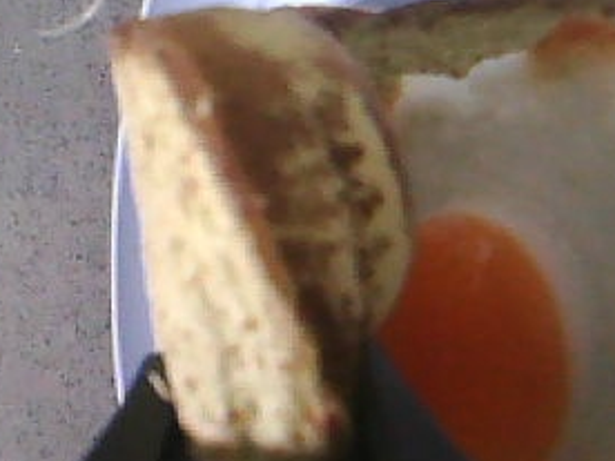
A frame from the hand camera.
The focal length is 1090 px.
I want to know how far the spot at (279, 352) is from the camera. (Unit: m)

0.090

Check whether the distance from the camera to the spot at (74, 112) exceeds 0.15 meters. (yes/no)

Yes.

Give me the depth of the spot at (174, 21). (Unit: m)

0.099

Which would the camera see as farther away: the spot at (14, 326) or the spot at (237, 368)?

spot at (14, 326)

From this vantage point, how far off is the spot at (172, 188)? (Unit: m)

0.094

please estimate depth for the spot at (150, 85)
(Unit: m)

0.095

